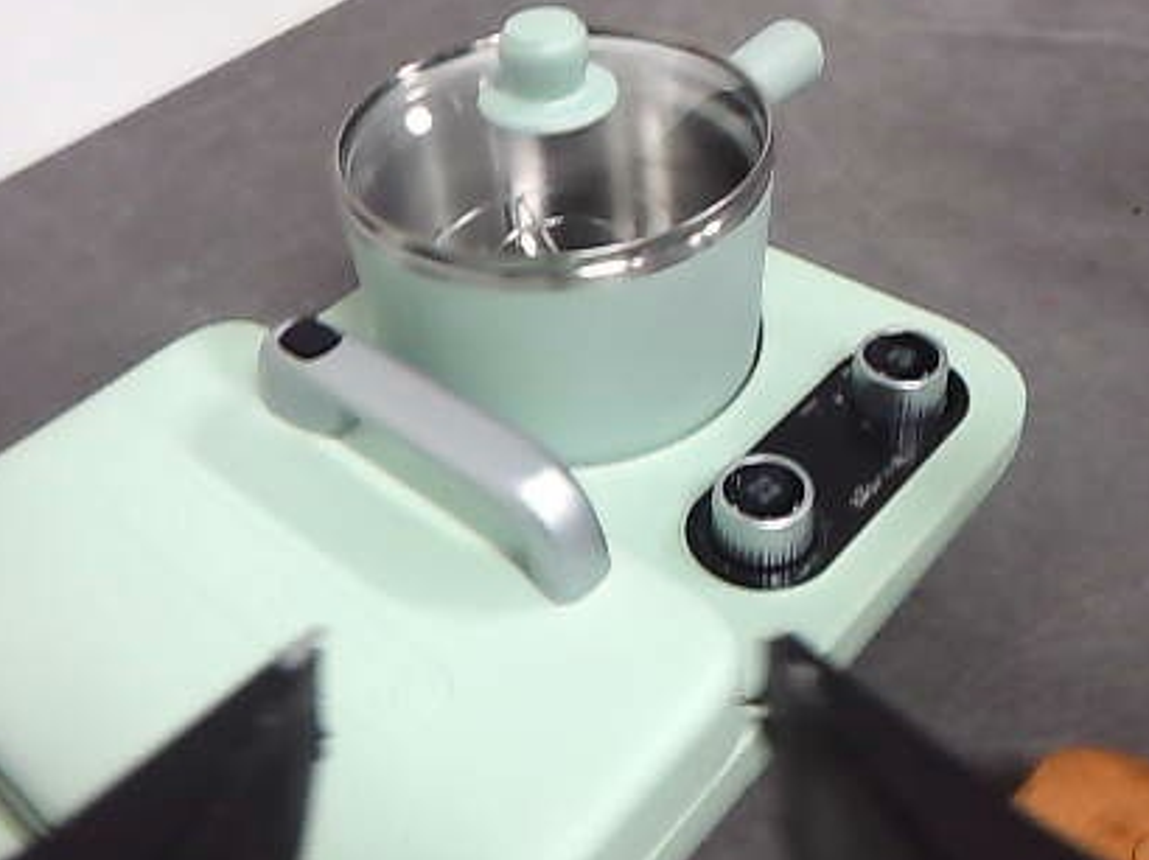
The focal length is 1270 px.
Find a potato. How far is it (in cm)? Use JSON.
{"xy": [1111, 810], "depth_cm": 37.6}
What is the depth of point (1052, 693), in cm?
44.0
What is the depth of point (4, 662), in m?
0.377
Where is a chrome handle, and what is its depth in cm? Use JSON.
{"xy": [435, 452], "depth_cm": 37.6}
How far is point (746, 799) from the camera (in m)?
0.420
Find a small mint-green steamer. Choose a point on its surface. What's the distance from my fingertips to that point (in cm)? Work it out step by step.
Where the fingertips would meet: at (553, 679), depth ≈ 12.3 cm
Small mint-green steamer: at (567, 303), depth ≈ 40.7 cm
Forward = object depth − fingertip depth = 40.7 − 12.3 = 28.4 cm
Right of the fingertips ≈ 0.7 cm
Down from the fingertips ≈ -5.2 cm
Total distance = √(forward² + right² + down²) = √(28.4² + 0.7² + (-5.2)²) = 28.9 cm
